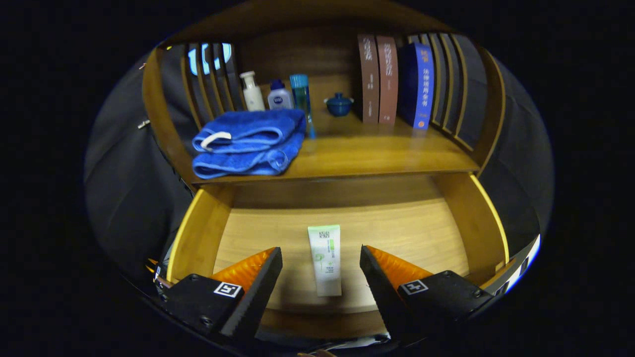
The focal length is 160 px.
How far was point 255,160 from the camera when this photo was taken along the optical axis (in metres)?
0.21

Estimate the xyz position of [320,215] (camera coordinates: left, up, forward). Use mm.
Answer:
(1, -67, 310)

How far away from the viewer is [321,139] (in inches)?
11.50

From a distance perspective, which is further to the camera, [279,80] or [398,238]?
[279,80]

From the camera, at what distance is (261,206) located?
33.8 centimetres

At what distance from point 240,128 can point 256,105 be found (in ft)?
0.48

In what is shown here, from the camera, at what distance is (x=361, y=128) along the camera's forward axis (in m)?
0.32

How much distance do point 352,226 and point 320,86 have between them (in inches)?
17.46

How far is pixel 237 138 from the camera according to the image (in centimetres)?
21.7

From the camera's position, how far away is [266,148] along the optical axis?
0.21 meters

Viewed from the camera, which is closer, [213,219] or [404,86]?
[213,219]

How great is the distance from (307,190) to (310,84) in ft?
1.17

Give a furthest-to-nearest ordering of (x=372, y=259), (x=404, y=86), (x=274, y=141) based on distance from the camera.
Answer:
(x=404, y=86) → (x=274, y=141) → (x=372, y=259)

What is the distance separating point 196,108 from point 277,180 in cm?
25.3

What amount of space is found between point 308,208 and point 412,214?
0.21m

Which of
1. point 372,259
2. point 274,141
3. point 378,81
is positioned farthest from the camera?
point 378,81

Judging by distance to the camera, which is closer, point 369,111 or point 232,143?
point 232,143

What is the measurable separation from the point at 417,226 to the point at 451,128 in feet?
0.86

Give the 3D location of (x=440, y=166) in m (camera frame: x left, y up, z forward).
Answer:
(-0.189, 0.034, 0.206)

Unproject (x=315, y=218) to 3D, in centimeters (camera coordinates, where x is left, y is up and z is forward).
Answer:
(1.1, -7.3, 30.5)

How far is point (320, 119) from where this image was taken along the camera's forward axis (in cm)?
38.1

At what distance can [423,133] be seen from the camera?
29.4 centimetres

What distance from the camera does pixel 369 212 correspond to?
0.990 ft
